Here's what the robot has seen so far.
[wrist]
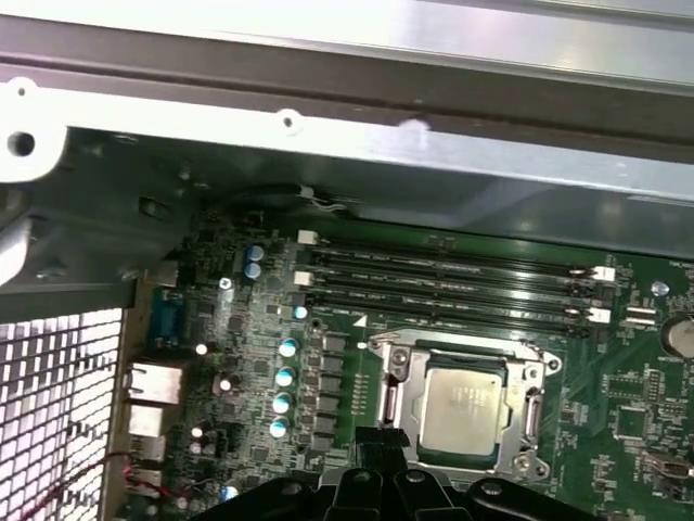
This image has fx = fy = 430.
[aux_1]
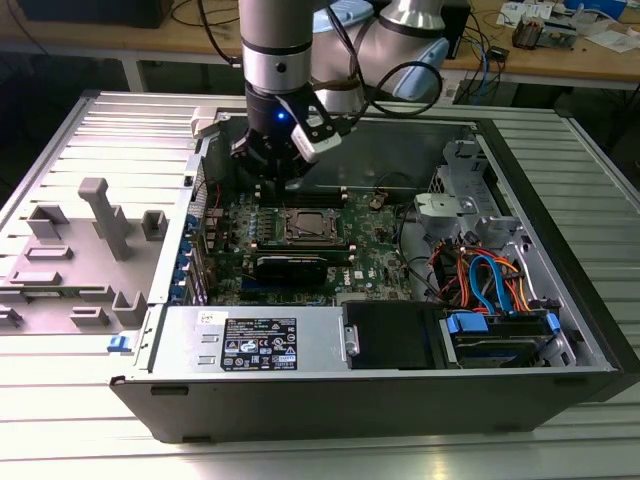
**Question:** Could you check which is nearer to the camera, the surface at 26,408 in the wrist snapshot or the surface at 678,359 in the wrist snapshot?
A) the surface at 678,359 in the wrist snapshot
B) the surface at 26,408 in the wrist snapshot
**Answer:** B)

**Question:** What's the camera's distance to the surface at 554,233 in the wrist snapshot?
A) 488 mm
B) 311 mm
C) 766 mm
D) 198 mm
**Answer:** D)

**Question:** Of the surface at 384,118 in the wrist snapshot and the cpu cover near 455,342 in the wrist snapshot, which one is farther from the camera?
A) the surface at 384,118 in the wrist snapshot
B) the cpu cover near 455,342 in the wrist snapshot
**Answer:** B)

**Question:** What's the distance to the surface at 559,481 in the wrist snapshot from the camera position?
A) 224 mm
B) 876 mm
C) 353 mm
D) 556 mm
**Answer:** A)

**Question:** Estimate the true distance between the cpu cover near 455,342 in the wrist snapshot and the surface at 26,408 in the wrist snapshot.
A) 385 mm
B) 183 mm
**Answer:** B)

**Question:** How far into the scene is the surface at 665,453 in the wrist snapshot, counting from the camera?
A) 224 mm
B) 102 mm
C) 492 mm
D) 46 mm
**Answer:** A)

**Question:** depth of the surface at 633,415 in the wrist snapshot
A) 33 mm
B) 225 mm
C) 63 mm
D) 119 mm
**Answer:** B)

